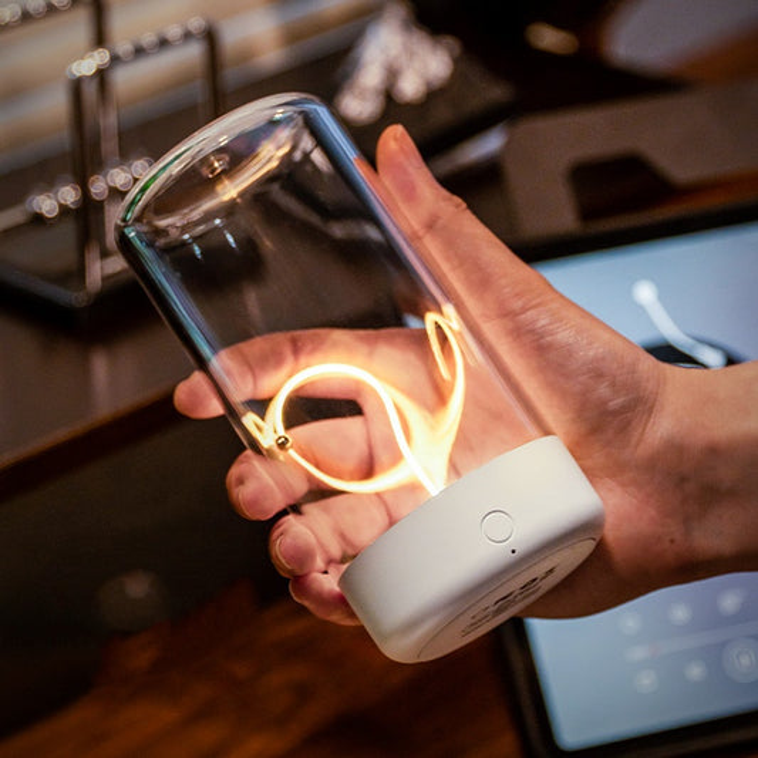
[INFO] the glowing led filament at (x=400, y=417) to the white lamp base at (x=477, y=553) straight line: 0.06m
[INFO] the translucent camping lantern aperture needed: 0.07m
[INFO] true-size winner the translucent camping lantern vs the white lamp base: the translucent camping lantern
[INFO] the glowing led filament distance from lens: 0.43m
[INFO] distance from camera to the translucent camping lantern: 0.43m
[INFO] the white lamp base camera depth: 0.38m
